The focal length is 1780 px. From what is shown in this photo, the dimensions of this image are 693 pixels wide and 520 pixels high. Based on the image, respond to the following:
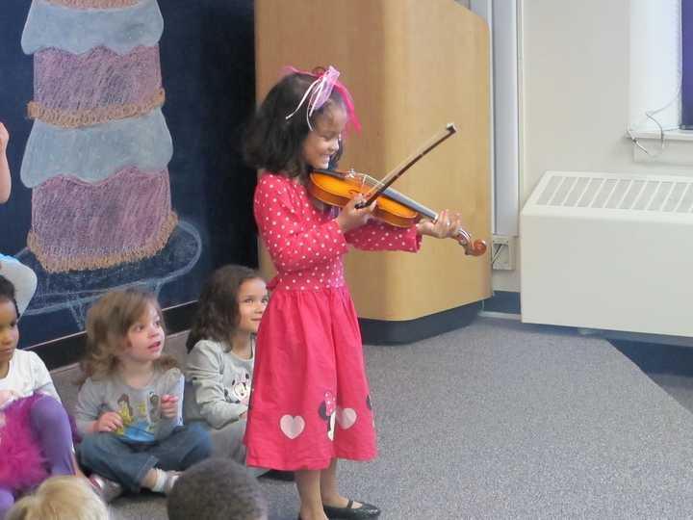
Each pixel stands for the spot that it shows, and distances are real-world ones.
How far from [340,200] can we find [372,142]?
2.73 m

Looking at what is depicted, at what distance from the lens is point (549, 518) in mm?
3563

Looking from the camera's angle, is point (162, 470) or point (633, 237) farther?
point (633, 237)

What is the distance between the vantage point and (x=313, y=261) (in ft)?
10.5

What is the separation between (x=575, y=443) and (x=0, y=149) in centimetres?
157

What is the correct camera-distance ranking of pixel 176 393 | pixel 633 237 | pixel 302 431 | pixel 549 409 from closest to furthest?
pixel 302 431 < pixel 176 393 < pixel 549 409 < pixel 633 237

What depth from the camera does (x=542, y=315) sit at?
252 inches

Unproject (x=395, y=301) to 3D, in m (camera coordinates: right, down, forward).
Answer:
(0.17, 0.14, 6.07)

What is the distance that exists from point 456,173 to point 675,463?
7.98 feet

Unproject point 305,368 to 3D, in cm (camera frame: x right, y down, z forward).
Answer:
(-8, 20, 326)

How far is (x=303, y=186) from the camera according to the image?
334 centimetres

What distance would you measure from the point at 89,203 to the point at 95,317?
1.97 meters

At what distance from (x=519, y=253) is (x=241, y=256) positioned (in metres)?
1.14

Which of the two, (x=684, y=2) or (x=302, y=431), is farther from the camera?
(x=684, y=2)

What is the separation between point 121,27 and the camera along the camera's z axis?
5948mm

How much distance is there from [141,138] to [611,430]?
7.42 feet

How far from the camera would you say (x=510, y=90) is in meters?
6.75

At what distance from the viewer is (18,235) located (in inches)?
213

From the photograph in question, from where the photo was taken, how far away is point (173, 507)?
7.14ft

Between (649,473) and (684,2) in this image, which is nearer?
(649,473)

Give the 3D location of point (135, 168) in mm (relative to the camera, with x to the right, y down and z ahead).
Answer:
(-725, -316, 6105)

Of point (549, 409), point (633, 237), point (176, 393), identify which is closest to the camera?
point (176, 393)

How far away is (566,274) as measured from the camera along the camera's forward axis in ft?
20.6
